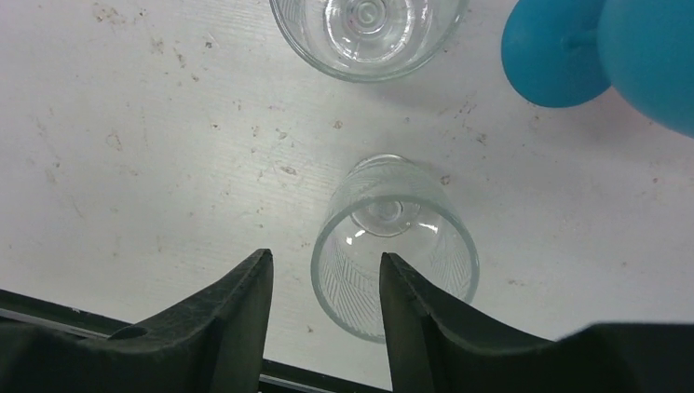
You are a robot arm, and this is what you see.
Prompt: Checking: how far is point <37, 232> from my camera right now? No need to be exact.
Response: 29 centimeters.

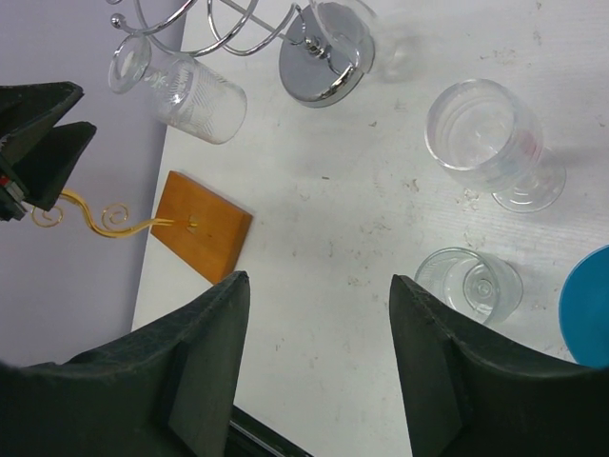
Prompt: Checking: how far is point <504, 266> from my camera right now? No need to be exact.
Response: 33 centimeters.

